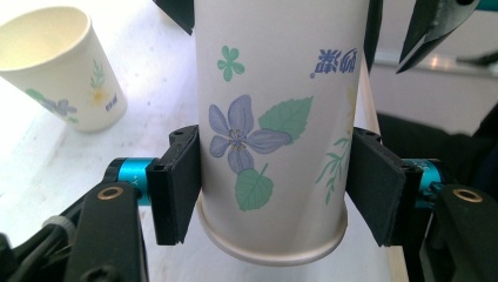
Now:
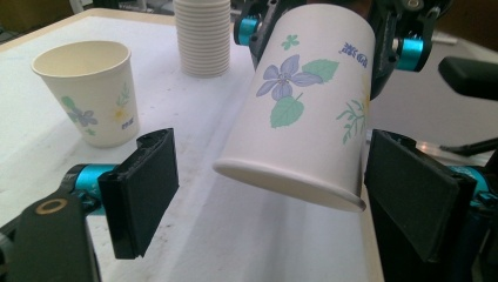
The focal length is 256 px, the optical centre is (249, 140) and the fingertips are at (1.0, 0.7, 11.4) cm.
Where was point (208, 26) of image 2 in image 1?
out of view
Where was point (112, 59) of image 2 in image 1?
[73, 29]
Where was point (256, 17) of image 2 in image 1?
out of view
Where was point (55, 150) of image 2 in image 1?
[43, 142]
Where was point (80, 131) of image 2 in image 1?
[62, 119]
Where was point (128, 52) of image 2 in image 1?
[88, 19]
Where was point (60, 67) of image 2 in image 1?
[15, 52]
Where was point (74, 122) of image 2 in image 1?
[52, 112]
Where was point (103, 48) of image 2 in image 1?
[61, 14]
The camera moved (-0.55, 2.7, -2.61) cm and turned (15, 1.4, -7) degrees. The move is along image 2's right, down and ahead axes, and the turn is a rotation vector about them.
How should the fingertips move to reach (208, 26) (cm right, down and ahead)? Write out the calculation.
Same point in image 1: out of view, so can't triangulate
Depth: about 31.3 cm
Right of the camera: about -5.0 cm
Down from the camera: about -14.1 cm
From the fingertips = (right, down, depth) - fingertips = (-5.0, -14.1, 31.3) - (1.0, 0.7, 11.4) = (-6.0, -14.8, 19.9) cm
Would the fingertips close on that exact spot? no
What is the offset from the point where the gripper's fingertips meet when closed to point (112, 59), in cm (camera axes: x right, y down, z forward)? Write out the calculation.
Same point in image 1: (73, 29)
Lens distortion: small
Corrected for the turn = (73, 29) rotated by (-15, -1.4, 7) degrees = (89, 82)
Shift in x = 89 - 112 = -23 px
Pixels from centre = 89 - 249 = -160 px
Depth = (focal length * move right - pixels from centre * move ahead) / shift = (256 * (-0.55) - (-160) * (-2.61)) / (-23) = (-140.8 - 417.6) / (-23) = -558.4 / (-23) = 24.3 cm
Right of the camera = (x - centre x) * depth / focal length = (112 - 249) * 24.3 / 256 = -13.0 cm
Down from the camera = (y - centre y) * depth / focal length = (59 - 140) * 24.3 / 256 = -7.7 cm
From the fingertips = (right, down, depth) - fingertips = (-13.0, -7.7, 24.3) - (1.0, 0.7, 11.4) = (-14.0, -8.4, 12.9) cm
Would the fingertips close on that exact spot? no
